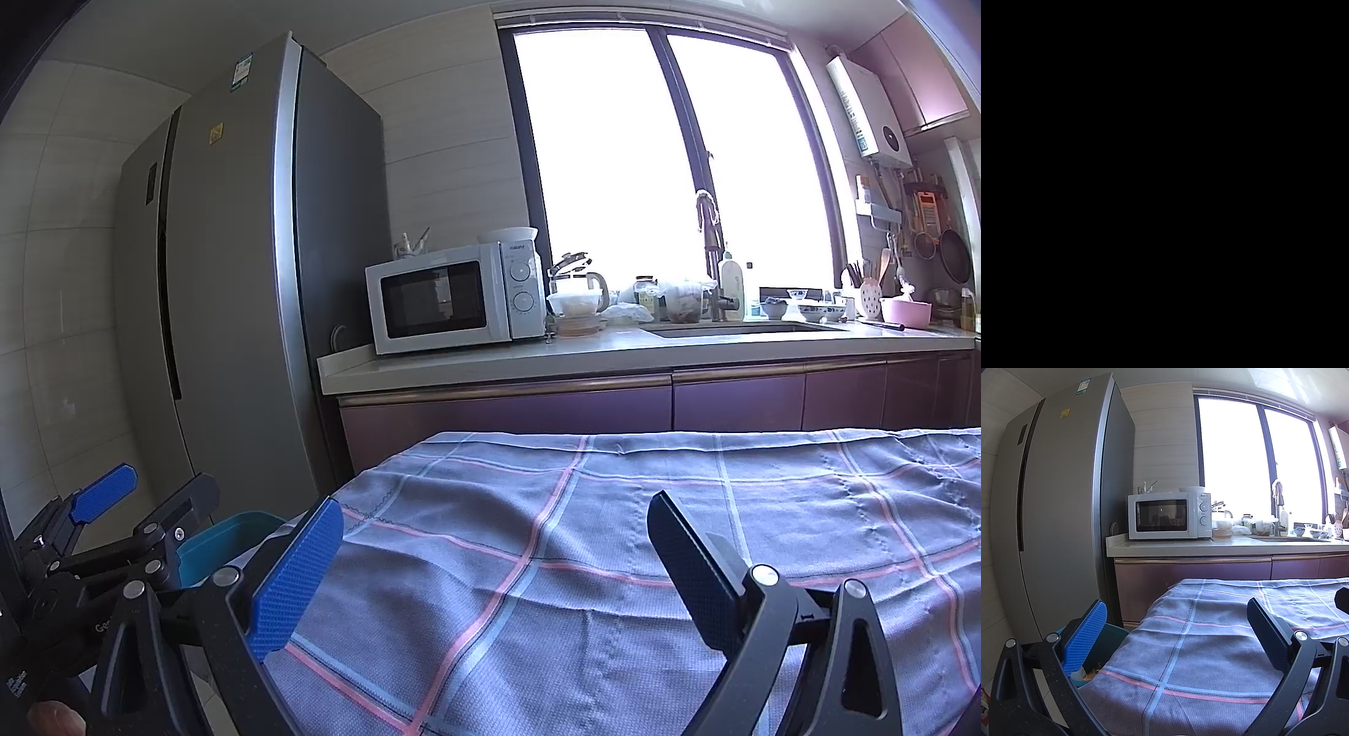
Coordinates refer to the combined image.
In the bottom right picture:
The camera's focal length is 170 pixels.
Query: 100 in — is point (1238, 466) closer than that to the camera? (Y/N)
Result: Y
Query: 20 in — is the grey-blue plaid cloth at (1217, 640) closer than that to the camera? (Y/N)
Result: Y
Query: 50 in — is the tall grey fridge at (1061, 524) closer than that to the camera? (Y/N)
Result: Y
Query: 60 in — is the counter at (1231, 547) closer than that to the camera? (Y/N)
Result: Y
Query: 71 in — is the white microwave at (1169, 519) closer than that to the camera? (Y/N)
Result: Y
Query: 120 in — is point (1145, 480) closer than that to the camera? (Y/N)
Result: Y
